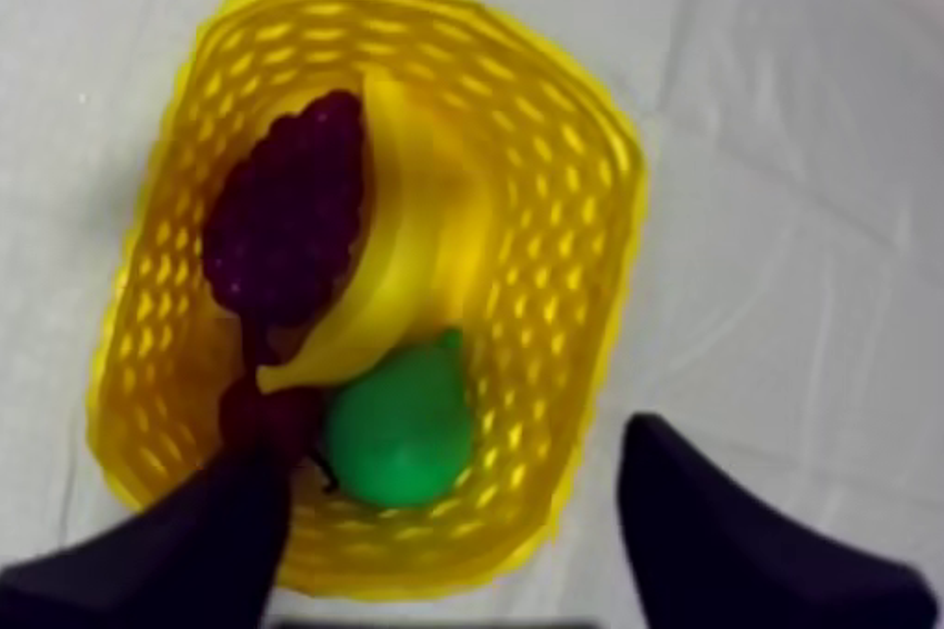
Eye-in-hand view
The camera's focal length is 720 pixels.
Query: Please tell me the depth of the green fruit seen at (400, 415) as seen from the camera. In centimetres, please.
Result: 28.8
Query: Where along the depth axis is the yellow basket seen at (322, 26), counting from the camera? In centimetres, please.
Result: 26.5
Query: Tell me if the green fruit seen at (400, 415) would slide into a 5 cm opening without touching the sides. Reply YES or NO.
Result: NO
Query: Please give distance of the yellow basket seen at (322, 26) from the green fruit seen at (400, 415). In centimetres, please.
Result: 15.9
